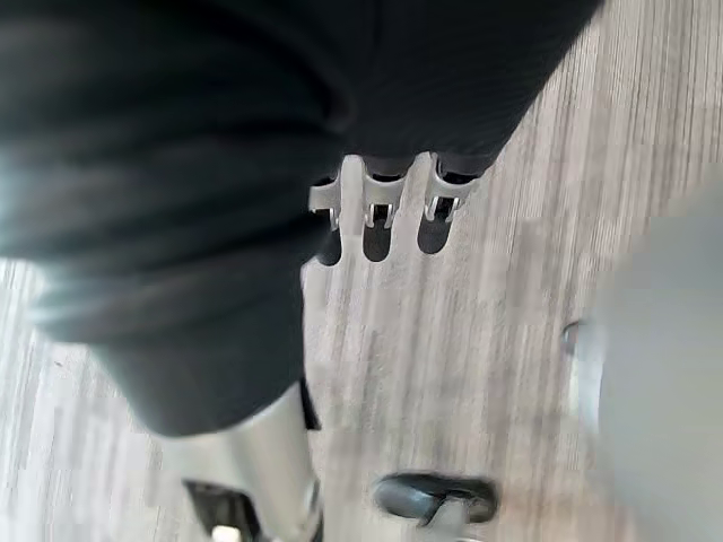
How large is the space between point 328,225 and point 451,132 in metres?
0.037

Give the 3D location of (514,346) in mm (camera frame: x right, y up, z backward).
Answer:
(267, -101, -565)

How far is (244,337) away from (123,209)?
0.028m

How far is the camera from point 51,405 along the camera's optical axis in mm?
869

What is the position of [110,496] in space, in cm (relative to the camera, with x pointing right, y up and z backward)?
(-56.0, -48.7, -78.3)

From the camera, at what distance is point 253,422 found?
0.222 feet

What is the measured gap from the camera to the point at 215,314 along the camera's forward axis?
58 millimetres

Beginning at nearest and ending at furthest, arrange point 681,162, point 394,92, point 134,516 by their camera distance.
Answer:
1. point 394,92
2. point 681,162
3. point 134,516

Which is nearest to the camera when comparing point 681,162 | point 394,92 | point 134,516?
point 394,92

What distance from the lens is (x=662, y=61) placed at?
0.532 meters

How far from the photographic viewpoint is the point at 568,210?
1.834 feet

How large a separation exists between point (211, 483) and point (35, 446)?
1203mm

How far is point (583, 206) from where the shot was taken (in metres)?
0.553

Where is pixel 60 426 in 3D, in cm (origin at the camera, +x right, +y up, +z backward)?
(-73.5, -35.5, -85.2)

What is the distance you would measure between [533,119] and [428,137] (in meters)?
0.636

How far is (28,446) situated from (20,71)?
126.6 centimetres

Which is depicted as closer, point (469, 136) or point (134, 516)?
point (469, 136)

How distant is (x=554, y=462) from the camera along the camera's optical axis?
1.769 feet

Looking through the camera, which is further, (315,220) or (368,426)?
(368,426)

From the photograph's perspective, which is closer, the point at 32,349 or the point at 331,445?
the point at 331,445

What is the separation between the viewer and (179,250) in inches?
2.01

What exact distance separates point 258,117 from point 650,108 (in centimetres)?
73.3

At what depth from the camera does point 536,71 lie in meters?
0.066
